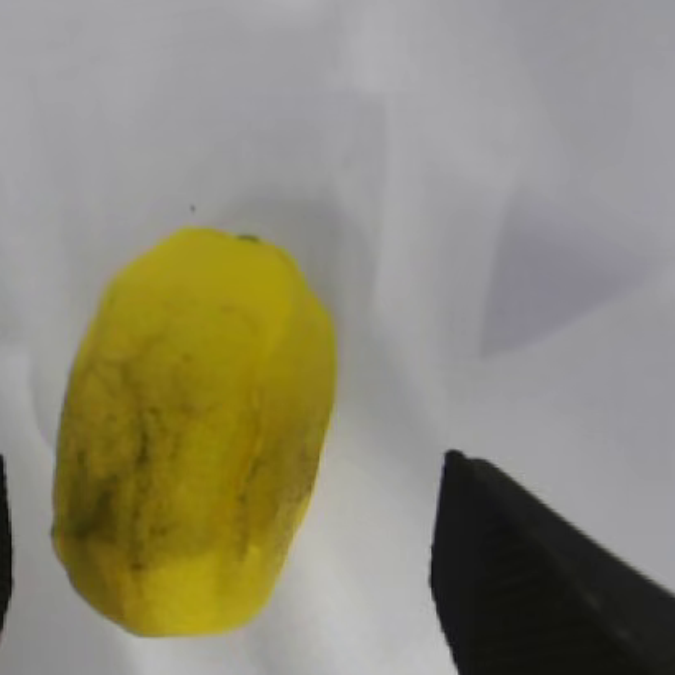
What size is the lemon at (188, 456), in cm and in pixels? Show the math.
True span ≈ 6.4 cm
Edge pixels: (154, 636), (231, 233)
Span in the image = √((231 - 154)² + (636 - 233)²) = 410 px
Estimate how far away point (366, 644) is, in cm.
16.1
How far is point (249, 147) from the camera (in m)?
0.155
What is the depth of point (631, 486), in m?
0.154
